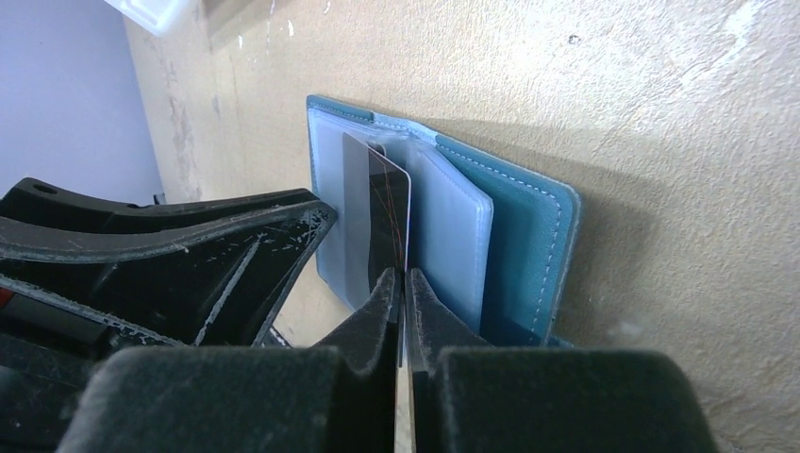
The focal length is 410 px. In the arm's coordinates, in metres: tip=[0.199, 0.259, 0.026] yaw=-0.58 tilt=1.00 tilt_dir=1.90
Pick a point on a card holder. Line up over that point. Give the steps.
Card holder: at (531, 230)
Spot straight below the gripper: (439, 262)
Error right in the image: about 0.046 m
Error up in the image: about 0.029 m
Image right, in the arm's axes = (cos(yaw), sin(yaw)) = (cos(-0.58), sin(-0.58)) = (0.836, -0.548)
Image up, in the arm's axes = (-sin(yaw), cos(yaw)) = (0.548, 0.836)
Move = error right * image right + error up * image up = 0.046 * (0.836, -0.548) + 0.029 * (0.548, 0.836) = (0.054, -0.001) m
Goal = tip + move = (0.199, 0.259) + (0.054, -0.001) = (0.253, 0.258) m
Length of the move = sqrt(0.054^2 + (-0.001)^2) = 0.054 m
Lined up before the move (within 0.02 m)? 0.054 >= 0.02, so no
